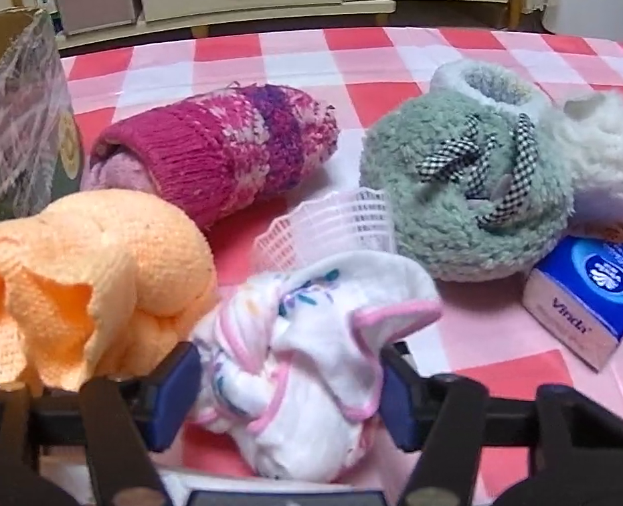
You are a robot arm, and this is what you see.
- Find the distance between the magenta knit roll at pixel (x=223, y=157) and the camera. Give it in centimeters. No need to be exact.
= 20
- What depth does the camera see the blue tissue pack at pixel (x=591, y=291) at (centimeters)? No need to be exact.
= 18
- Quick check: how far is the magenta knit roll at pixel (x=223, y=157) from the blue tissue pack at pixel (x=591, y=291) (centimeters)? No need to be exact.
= 16
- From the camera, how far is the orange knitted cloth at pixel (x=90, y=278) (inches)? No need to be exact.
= 4
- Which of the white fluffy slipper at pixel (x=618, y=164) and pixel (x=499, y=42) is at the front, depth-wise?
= white fluffy slipper at pixel (x=618, y=164)
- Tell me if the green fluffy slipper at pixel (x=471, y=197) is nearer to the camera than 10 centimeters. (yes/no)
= no
